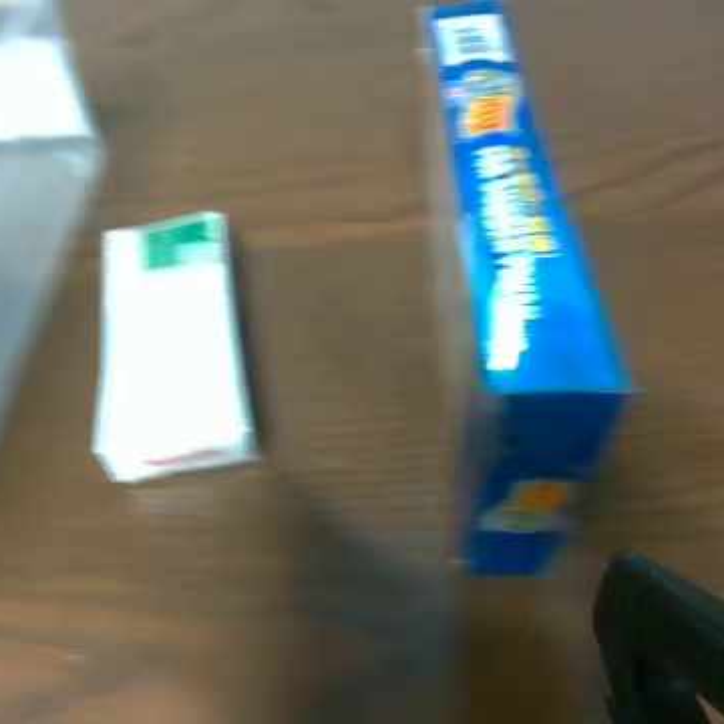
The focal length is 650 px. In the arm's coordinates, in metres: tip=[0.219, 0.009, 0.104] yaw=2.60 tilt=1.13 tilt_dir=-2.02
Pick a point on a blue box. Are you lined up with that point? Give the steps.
Blue box: at (539, 383)
Where the gripper would land, going straight down: below the image
Offset right in the image ≈ 0.049 m
Offset up in the image ≈ 0.042 m
Image right, in the arm's axes = (cos(yaw), sin(yaw)) = (cos(2.60), sin(2.60)) = (-0.857, 0.516)
Image up, in the arm's axes = (-sin(yaw), cos(yaw)) = (-0.516, -0.857)
Move = offset right * image right + offset up * image up = 0.049 * (-0.857, 0.516) + 0.042 * (-0.516, -0.857) = (-0.064, -0.011) m
New position = tip + move = (0.219, 0.009) + (-0.064, -0.011) = (0.155, -0.002) m
Length of the move = sqrt((-0.064)^2 + (-0.011)^2) = 0.065 m
Lined up (within 0.02 m)? 0.065 >= 0.02, so no
